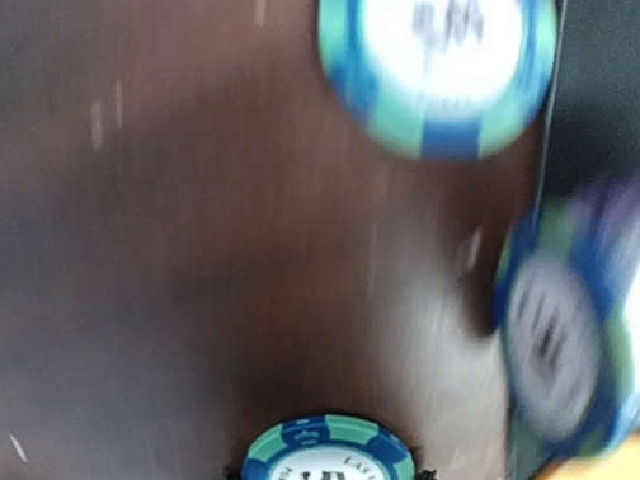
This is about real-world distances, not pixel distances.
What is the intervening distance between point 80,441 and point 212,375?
1.70 inches

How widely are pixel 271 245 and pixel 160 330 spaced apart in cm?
2.7

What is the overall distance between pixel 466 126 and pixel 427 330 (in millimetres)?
38

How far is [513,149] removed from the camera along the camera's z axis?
67 mm

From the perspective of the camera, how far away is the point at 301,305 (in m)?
0.07

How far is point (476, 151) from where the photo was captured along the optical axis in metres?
0.07

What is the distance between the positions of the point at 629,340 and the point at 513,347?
0.02 m

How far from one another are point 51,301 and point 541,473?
122mm

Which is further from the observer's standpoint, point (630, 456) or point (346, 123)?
point (630, 456)

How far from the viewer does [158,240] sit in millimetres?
70

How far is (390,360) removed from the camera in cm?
7.9

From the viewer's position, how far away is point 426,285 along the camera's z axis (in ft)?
0.24

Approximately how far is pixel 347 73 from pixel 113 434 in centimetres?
8.9

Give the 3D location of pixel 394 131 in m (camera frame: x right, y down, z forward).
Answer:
(0.012, -0.017, 0.065)

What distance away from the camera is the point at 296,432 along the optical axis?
79 mm

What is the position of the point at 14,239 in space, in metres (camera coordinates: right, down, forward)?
(-0.060, -0.001, 0.069)

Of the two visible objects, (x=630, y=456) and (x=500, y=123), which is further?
(x=630, y=456)

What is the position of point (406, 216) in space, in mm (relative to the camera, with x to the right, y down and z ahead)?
(15, -4, 70)

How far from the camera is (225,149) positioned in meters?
0.07

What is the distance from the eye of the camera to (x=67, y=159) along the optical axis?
65 millimetres
